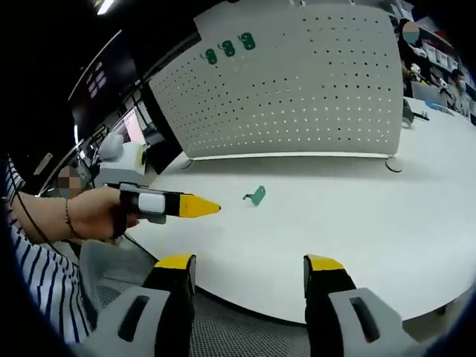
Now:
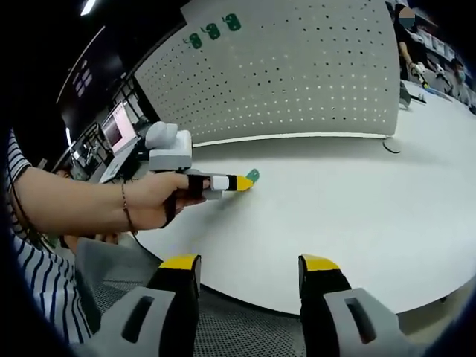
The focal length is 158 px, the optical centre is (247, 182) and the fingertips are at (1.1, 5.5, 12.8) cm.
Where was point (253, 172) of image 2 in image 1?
[261, 188]
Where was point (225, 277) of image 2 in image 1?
[227, 285]
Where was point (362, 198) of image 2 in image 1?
[363, 216]
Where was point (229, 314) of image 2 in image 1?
[229, 320]
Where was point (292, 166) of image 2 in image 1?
[297, 184]
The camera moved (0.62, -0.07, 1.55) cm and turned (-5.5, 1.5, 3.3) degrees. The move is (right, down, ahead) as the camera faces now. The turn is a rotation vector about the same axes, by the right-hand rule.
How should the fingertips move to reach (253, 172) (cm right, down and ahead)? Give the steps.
Same point in image 1: (261, 188)
Lens distortion: small
Corrected for the turn = (261, 188) rotated by (5.5, -1.5, -3.3) degrees = (257, 172)
Disparity in x = 257 - 253 = 4 px, too small to triangulate
Depth ≈ 31.2 cm
Right of the camera ≈ 1.3 cm
Down from the camera ≈ -2.1 cm
Offset = (right, down, depth) - fingertips = (1.3, -2.1, 31.2) - (1.1, 5.5, 12.8) = (0.2, -7.6, 18.4) cm
If I closed now, would that point be between the fingertips? no
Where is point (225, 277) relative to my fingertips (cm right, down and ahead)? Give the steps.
Same point in image 1: (227, 285)
Lens distortion: too large to triangulate
Depth ≈ 20.6 cm
Right of the camera ≈ -3.3 cm
Down from the camera ≈ 14.5 cm
Offset = (right, down, depth) - fingertips = (-3.3, 14.5, 20.6) - (1.1, 5.5, 12.8) = (-4.4, 9.0, 7.8) cm
If I closed now, would that point be between the fingertips? no
